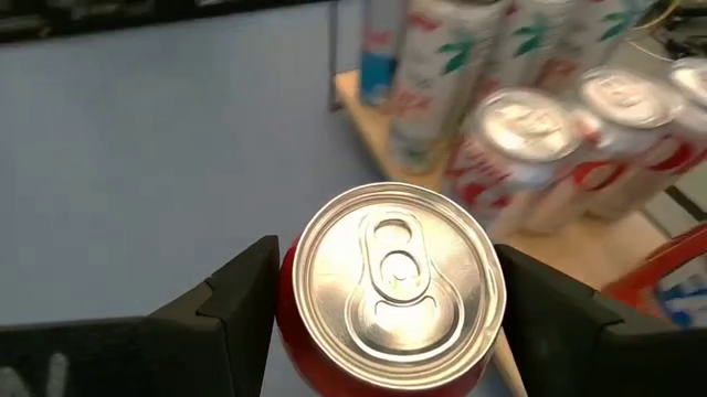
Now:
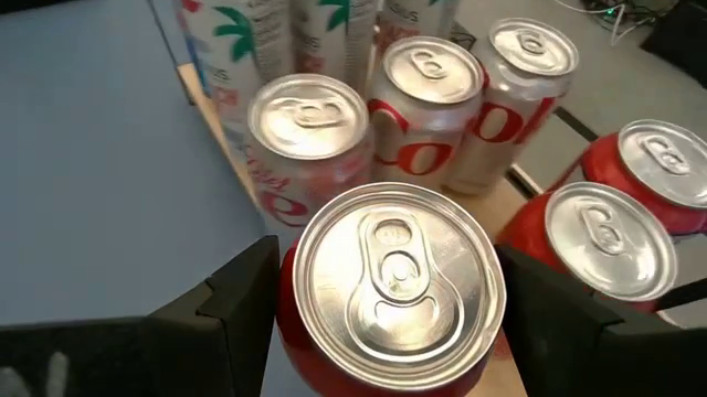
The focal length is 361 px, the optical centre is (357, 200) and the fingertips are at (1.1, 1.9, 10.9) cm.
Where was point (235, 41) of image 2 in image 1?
[452, 57]
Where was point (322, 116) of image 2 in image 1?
[541, 124]
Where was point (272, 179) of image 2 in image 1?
[490, 173]
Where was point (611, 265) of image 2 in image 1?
out of view
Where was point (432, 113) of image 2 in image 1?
[622, 135]
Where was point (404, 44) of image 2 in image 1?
[596, 72]
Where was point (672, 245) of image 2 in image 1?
out of view
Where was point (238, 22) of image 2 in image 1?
[461, 42]
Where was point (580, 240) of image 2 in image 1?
out of view
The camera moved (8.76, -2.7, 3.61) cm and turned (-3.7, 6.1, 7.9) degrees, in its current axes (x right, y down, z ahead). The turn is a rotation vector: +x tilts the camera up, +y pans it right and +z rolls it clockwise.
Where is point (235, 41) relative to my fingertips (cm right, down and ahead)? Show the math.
Match in image 1: (452, 57)
Lens distortion: small
Corrected for the turn = (452, 57) rotated by (3.7, -6.1, -7.9) degrees = (392, 23)
Disparity in x = 392 − 235 = 157 px
Pixels from centre = 392 − 357 = 35 px
Depth = (focal length × move right − pixels from centre × move ahead) / disparity = (361 × 8.76 − 35 × 3.61) / 157 = (3162.36 − 126.35) / 157 = 3036.01 / 157 = 19.3 cm
Right of the camera = (x − centre x) × depth / focal length = (235 − 357) × 19.3 / 361 = -6.5 cm
Down from the camera = (y − centre y) × depth / focal length = (41 − 200) × 19.3 / 361 = -8.5 cm
Offset = (right, down, depth) − fingertips = (-6.5, -8.5, 19.3) − (1.1, 1.9, 10.9) = (-7.6, -10.4, 8.4) cm
Between the fingers? no
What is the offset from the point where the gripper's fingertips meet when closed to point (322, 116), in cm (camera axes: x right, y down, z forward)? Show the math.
Match in image 1: (541, 124)
Lens distortion: small
Corrected for the turn = (541, 124) rotated by (3.7, -6.1, -7.9) degrees = (485, 82)
Disparity in x = 485 − 322 = 163 px
Pixels from centre = 485 − 357 = 128 px
Depth = (focal length × move right − pixels from centre × move ahead) / disparity = (361 × 8.76 − 128 × 3.61) / 163 = (3162.36 − 462.08) / 163 = 2700.28 / 163 = 16.6 cm
Right of the camera = (x − centre x) × depth / focal length = (322 − 357) × 16.6 / 361 = -1.6 cm
Down from the camera = (y − centre y) × depth / focal length = (116 − 200) × 16.6 / 361 = -3.9 cm
Offset = (right, down, depth) − fingertips = (-1.6, -3.9, 16.6) − (1.1, 1.9, 10.9) = (-2.7, -5.8, 5.7) cm
Between the fingers? no
